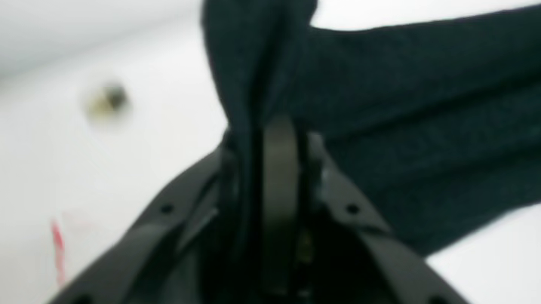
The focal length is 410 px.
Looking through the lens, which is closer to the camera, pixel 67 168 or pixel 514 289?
pixel 514 289

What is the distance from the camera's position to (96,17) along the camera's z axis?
1.777 feet

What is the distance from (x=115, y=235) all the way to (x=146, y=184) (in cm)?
6.3

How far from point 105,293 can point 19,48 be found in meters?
0.608

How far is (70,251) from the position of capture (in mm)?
430

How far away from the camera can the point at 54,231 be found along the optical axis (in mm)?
444

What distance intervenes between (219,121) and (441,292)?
0.407 metres

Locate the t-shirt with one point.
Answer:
(492, 112)

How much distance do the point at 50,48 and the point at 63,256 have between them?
30.0 centimetres

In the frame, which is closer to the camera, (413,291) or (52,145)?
(413,291)

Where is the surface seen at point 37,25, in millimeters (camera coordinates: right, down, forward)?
(-302, -163, 532)

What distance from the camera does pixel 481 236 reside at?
14.31 inches

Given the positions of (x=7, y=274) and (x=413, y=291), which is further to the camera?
(x=7, y=274)

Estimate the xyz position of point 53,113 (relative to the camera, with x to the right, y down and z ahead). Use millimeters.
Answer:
(-273, -48, 516)

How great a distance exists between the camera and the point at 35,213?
0.459m

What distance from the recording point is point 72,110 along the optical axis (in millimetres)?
511

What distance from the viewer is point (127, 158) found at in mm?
465

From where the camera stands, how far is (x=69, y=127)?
50.1 centimetres
